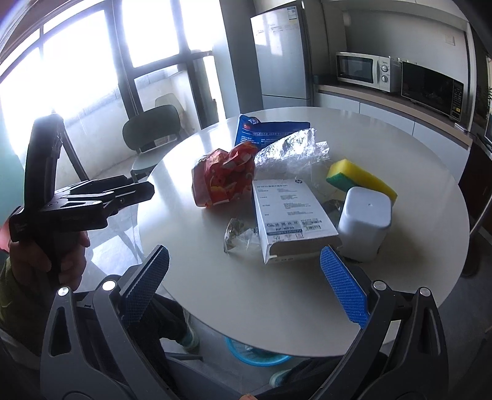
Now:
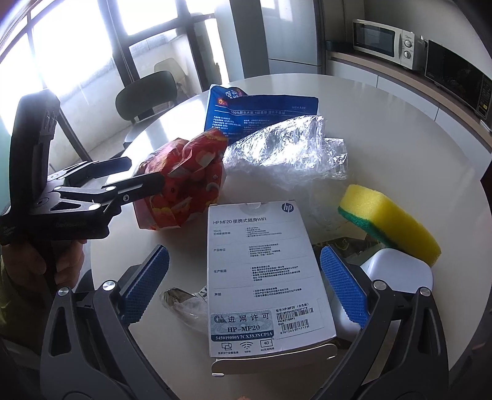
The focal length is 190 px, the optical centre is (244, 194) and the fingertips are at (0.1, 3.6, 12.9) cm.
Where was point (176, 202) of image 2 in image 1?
[225, 185]
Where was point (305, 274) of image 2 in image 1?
[314, 206]
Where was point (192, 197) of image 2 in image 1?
[237, 182]
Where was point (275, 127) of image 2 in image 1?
[287, 137]
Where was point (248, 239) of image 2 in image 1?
[279, 193]
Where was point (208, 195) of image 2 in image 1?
[246, 181]
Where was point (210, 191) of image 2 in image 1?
[247, 179]
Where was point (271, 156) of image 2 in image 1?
[286, 153]
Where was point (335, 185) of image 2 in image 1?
[325, 168]
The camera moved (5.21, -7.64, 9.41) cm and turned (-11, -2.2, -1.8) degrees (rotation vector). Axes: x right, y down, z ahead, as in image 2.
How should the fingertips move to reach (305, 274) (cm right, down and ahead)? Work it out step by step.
Same point in image 1: (314, 206)
Lens distortion: significant, but it mostly cancels in the depth
With the camera's turn undone = (314, 206) rotated by (11, 2.2, 1.8) degrees = (323, 172)
Shift in y = 172 - 274 = -102 px
Pixels from centre = 172 - 194 = -22 px
Depth = (focal length * move down - pixels from centre * move ahead) / shift = (190 * (-7.64) - (-22) * 9.41) / (-102) = (-1451.6 - (-207.02)) / (-102) = -1244.58 / (-102) = 12.2 cm
Right of the camera: about 4.4 cm
Down from the camera: about 5.6 cm
From the fingertips = (right, down, depth) - fingertips = (4.4, 5.6, 12.2) - (0.1, 3.6, 12.9) = (4.3, 2.0, -0.7) cm
Between the fingers? maybe
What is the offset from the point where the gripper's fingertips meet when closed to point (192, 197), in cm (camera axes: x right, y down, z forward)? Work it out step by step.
Same point in image 1: (237, 182)
Lens distortion: small
With the camera's turn undone = (237, 182) rotated by (11, 2.2, 1.8) degrees = (245, 144)
Shift in x = 245 - 192 = 53 px
Pixels from centre = 245 - 244 = 1 px
Depth = (focal length * move right - pixels from centre * move ahead) / shift = (190 * 5.21 - 1 * 9.41) / 53 = (989.9 - 9.41) / 53 = 980.49 / 53 = 18.5 cm
Right of the camera = (x - centre x) * depth / focal length = (192 - 244) * 18.5 / 190 = -5.1 cm
Down from the camera = (y - centre y) * depth / focal length = (197 - 194) * 18.5 / 190 = 0.3 cm
From the fingertips = (right, down, depth) - fingertips = (-5.1, 0.3, 18.5) - (0.1, 3.6, 12.9) = (-5.2, -3.3, 5.6) cm
Between the fingers? no
